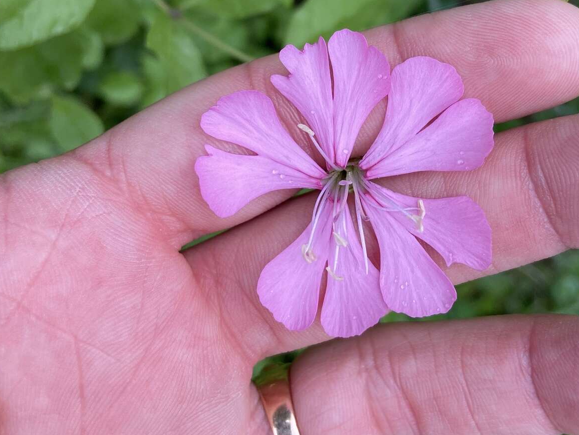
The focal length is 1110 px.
What's the range from the camera to the gold ring at 287,430 in cm? Answer: ~17.7 centimeters.
Give the depth of the pink flower at 355,183 relative to the camera. I need it in cm. Answer: ~17.9 centimeters.
Quick one: depth of the spot at 24,256 in cm? Answer: ~16.1 centimeters.
Tell me how far into the scene the flower petal at 355,86 sits, measured from the camera. I need it in cm. Answer: ~17.1 centimeters.
Depth estimate for the spot at 470,234, please. I need it in cm. Answer: ~16.6 centimeters.
